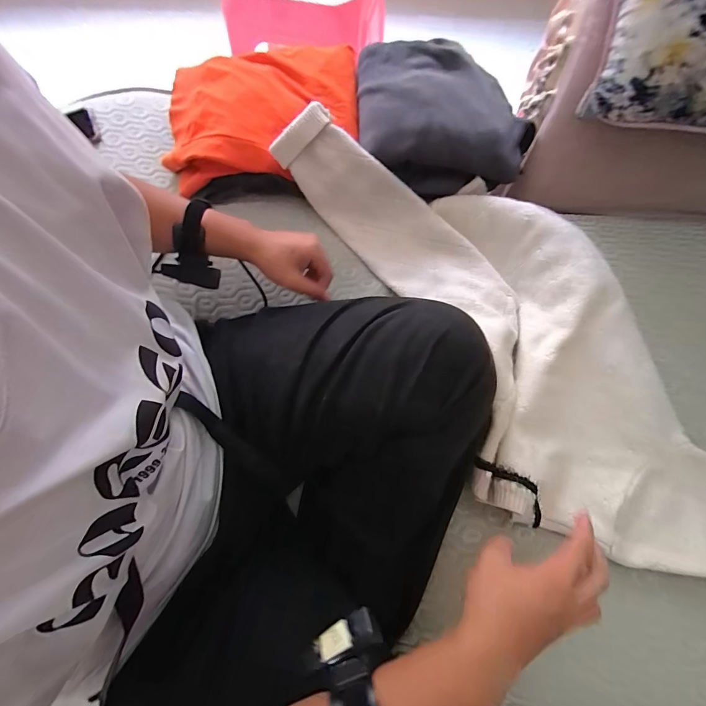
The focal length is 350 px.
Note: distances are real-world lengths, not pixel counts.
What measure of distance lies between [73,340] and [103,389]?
0.113 ft

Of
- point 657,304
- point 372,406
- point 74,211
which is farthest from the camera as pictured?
point 657,304

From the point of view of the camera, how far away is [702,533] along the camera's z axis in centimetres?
43.6

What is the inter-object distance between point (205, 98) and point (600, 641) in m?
0.92

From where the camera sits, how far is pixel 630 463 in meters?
0.46

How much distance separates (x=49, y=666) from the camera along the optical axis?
0.19 meters

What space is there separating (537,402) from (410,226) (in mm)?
319

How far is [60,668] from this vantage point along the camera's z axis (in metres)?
0.20

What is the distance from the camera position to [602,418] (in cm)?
47.5

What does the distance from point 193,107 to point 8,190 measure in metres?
0.50

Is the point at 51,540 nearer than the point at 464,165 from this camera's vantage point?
Yes

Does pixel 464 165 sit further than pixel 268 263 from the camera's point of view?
Yes

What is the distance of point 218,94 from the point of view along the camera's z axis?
21.42 inches

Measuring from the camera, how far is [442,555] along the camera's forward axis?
465mm

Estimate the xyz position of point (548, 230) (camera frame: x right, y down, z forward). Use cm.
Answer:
(28.4, -17.8, 50.8)

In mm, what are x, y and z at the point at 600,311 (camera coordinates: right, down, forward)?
(338, -56, 477)

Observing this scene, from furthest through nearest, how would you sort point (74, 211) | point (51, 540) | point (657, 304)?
point (657, 304) > point (74, 211) > point (51, 540)

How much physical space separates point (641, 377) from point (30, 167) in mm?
652

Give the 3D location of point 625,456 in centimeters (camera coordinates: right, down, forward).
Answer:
(36.3, 13.9, 46.6)

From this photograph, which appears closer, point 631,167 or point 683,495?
point 683,495

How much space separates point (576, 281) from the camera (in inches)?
19.16

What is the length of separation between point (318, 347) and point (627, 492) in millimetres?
440

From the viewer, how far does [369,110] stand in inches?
20.96
